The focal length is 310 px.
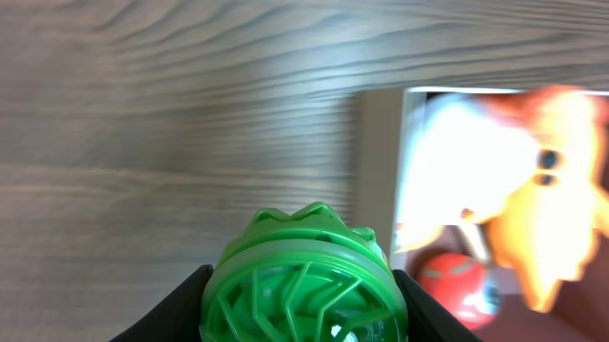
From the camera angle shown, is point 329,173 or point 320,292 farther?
point 329,173

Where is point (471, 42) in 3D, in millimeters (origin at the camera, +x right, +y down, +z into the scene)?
(130, -102, 240)

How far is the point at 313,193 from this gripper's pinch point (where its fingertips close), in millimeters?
158

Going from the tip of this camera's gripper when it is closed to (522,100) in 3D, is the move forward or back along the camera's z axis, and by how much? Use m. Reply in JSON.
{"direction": "forward", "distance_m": 0.057}

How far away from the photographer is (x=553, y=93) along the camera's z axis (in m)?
0.14

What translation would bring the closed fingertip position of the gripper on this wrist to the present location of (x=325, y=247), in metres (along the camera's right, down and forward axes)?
(0.006, -0.016, -0.021)

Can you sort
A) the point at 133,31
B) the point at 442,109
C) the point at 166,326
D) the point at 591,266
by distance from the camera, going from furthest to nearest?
the point at 591,266 > the point at 133,31 > the point at 442,109 > the point at 166,326

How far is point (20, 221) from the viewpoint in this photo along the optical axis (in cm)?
22.9

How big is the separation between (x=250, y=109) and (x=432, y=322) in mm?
197

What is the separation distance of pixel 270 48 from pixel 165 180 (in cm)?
12.7

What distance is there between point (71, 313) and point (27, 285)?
0.129ft

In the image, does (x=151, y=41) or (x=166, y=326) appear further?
(x=151, y=41)

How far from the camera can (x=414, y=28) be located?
0.763ft

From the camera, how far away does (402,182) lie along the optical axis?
6.43 inches

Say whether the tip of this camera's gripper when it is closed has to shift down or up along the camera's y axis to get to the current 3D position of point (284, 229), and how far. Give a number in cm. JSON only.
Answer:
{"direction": "up", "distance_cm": 1.9}

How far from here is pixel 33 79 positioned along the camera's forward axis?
0.685 ft

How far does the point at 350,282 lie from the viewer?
72 millimetres

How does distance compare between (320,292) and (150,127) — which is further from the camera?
(150,127)

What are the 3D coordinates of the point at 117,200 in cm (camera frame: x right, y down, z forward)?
(-14.4, 2.2, 23.4)

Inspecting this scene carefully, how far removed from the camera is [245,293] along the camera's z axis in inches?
2.83

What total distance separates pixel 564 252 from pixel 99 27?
0.36 m

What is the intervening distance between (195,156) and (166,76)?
0.198ft

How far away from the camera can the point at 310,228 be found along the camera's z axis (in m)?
0.08

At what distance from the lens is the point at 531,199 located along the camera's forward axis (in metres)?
0.22

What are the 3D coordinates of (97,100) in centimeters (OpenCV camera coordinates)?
(-14.7, -5.1, 21.7)

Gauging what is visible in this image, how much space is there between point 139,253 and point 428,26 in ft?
0.94

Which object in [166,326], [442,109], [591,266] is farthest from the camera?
[591,266]
